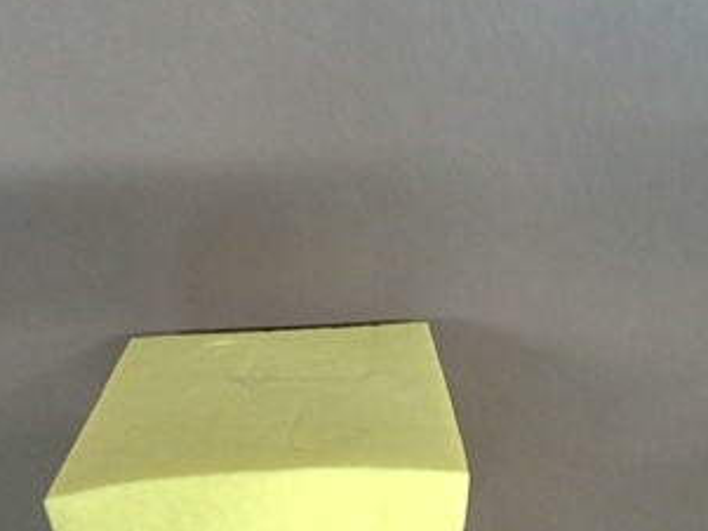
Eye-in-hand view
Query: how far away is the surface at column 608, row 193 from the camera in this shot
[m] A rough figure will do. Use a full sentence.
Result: The camera is separated from the surface at column 608, row 193 by 0.19 m.
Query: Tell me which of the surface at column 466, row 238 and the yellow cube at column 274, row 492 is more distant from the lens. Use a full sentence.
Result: Between the surface at column 466, row 238 and the yellow cube at column 274, row 492, the object deeper in the scene is the surface at column 466, row 238.
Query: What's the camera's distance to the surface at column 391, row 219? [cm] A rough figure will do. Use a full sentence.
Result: The estimated depth of the surface at column 391, row 219 from the camera is 19 cm.
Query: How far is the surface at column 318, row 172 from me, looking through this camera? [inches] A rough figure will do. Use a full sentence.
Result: The surface at column 318, row 172 is at a depth of 7 in.
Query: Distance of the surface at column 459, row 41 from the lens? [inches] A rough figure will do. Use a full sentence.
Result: Along the camera's viewing axis, the surface at column 459, row 41 is 7 in out.
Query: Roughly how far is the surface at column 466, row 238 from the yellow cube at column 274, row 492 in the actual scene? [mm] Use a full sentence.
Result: Between the surface at column 466, row 238 and the yellow cube at column 274, row 492, the distance is 82 mm.
